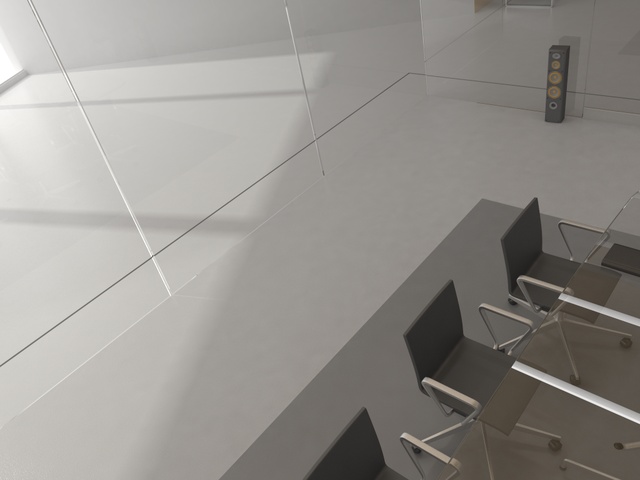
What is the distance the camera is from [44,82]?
320cm

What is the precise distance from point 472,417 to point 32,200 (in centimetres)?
276

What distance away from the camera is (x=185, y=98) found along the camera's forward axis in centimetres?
393

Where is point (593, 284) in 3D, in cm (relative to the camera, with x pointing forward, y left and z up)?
(263, -130, -21)

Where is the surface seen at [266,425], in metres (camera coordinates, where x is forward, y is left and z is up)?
(3.22, 0.31, -1.08)

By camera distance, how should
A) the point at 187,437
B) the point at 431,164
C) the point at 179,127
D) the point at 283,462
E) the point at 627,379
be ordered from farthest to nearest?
the point at 431,164, the point at 179,127, the point at 187,437, the point at 283,462, the point at 627,379

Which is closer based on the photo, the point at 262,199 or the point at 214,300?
the point at 214,300

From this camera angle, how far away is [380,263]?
4166 mm

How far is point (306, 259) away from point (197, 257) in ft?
2.87

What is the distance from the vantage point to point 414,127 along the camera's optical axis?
5780mm

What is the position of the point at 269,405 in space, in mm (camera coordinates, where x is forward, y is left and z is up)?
(3329, 302, -997)

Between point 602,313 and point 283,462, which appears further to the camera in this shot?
point 283,462

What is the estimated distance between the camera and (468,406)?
2.58 meters

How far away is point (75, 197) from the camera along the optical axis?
354 centimetres

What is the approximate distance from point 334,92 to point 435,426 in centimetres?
321

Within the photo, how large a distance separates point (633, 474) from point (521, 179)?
10.3 ft

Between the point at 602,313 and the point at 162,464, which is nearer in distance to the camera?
the point at 602,313

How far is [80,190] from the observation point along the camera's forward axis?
3546 mm

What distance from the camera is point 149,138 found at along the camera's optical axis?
381 cm

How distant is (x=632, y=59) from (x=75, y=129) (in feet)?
14.5

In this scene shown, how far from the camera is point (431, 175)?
4.98 meters

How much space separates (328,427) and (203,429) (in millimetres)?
759

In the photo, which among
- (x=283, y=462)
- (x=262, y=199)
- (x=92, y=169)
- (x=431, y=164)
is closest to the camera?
(x=283, y=462)
